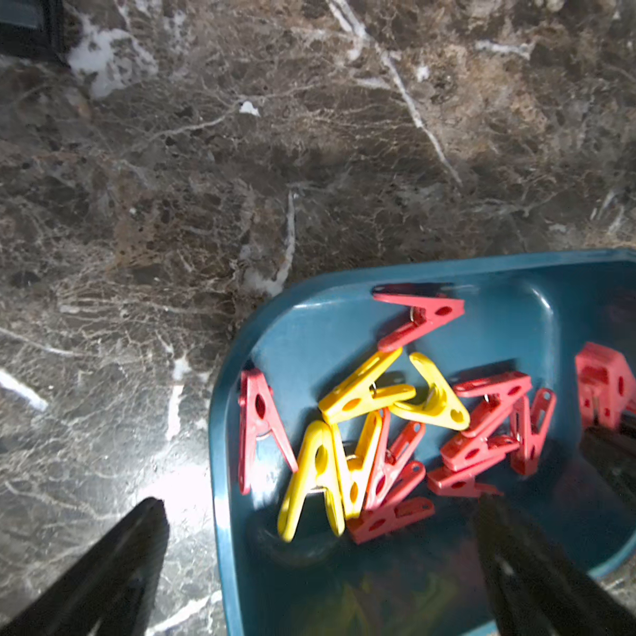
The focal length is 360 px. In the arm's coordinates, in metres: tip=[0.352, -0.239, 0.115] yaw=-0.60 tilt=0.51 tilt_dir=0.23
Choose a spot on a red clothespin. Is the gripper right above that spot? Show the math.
Red clothespin: pixel (259, 416)
Spot straight below the gripper: (256, 404)
Offset right in the picture ≈ 0.002 m
Offset up in the picture ≈ -0.006 m
Picture right, in the arm's axes = (cos(yaw), sin(yaw)) = (cos(-0.60), sin(-0.60)) = (0.825, -0.565)
Picture up, in the arm's axes = (-sin(yaw), cos(yaw)) = (0.565, 0.825)
Move = offset right · picture right + offset up · picture up = 0.002 · (0.825, -0.565) + (-0.006) · (0.565, 0.825) = (-0.002, -0.006) m
Goal = tip + move = (0.352, -0.239) + (-0.002, -0.006) = (0.350, -0.245) m
Length of the move = √((-0.002)² + (-0.006)²) = 0.006 m
Lined up (within 0.02 m)? 0.006 < 0.02, so yes
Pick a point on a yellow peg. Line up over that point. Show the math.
Yellow peg: pixel (351, 400)
Spot straight below the gripper: (256, 404)
Offset right in the picture ≈ 0.053 m
Offset up in the picture ≈ -0.006 m
Picture right, in the arm's axes = (cos(yaw), sin(yaw)) = (cos(-0.60), sin(-0.60)) = (0.825, -0.565)
Picture up, in the arm's axes = (-sin(yaw), cos(yaw)) = (0.565, 0.825)
Move = offset right · picture right + offset up · picture up = 0.053 · (0.825, -0.565) + (-0.006) · (0.565, 0.825) = (0.040, -0.035) m
Goal = tip + move = (0.352, -0.239) + (0.040, -0.035) = (0.392, -0.274) m
Length of the move = √(0.040² + (-0.035)²) = 0.053 m
Lined up already (within 0.02 m)? 0.053 ≥ 0.02, so no
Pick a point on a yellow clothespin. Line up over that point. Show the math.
Yellow clothespin: pixel (443, 412)
Spot straight below the gripper: (256, 404)
Offset right in the picture ≈ 0.108 m
Offset up in the picture ≈ -0.017 m
Picture right, in the arm's axes = (cos(yaw), sin(yaw)) = (cos(-0.60), sin(-0.60)) = (0.825, -0.565)
Picture up, in the arm's axes = (-sin(yaw), cos(yaw)) = (0.565, 0.825)
Move = offset right · picture right + offset up · picture up = 0.108 · (0.825, -0.565) + (-0.017) · (0.565, 0.825) = (0.079, -0.075) m
Goal = tip + move = (0.352, -0.239) + (0.079, -0.075) = (0.431, -0.314) m
Length of the move = √(0.079² + (-0.075)²) = 0.109 m
Lined up already (within 0.02 m)? 0.109 ≥ 0.02, so no
